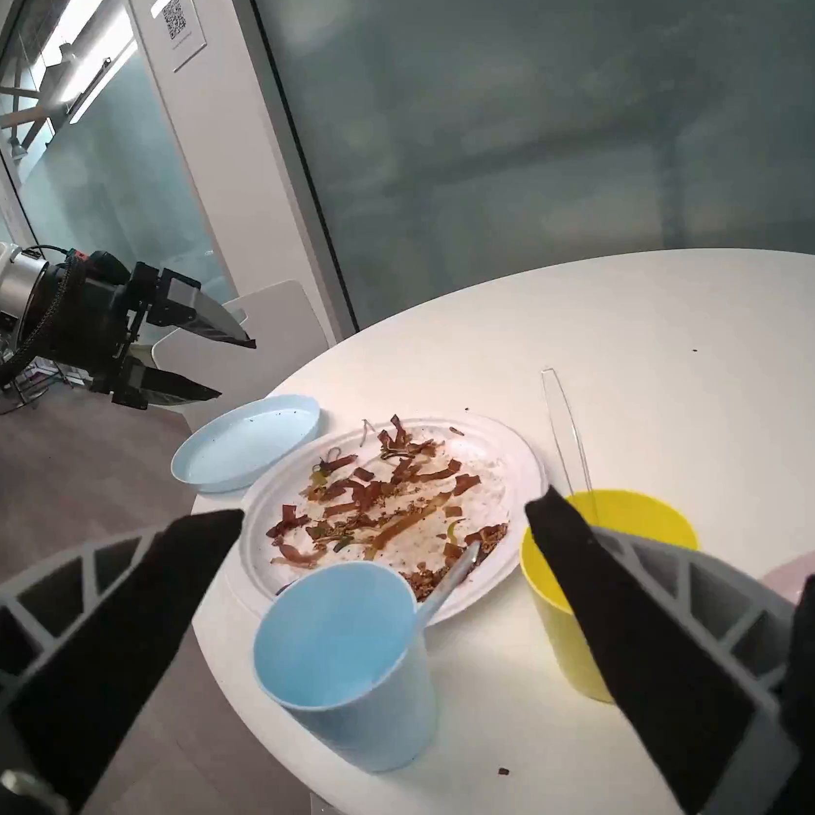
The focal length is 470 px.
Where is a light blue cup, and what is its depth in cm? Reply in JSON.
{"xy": [335, 666], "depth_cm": 24.3}
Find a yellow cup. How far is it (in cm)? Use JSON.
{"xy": [635, 514], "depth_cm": 21.7}
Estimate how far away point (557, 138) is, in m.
0.90
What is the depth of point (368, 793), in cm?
20.2
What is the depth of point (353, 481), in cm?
43.9
